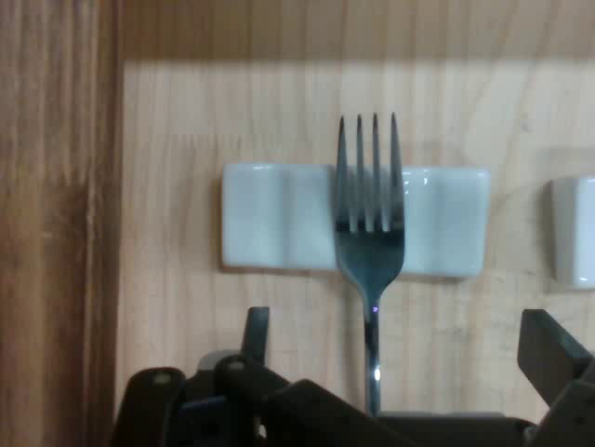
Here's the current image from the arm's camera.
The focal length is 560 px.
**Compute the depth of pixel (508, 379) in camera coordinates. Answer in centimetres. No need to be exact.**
24

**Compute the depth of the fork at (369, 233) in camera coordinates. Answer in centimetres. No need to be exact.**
23

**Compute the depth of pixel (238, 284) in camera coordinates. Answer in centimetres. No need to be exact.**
25

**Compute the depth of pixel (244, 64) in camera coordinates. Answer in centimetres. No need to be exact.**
26

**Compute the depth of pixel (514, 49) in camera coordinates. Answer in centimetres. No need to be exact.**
24

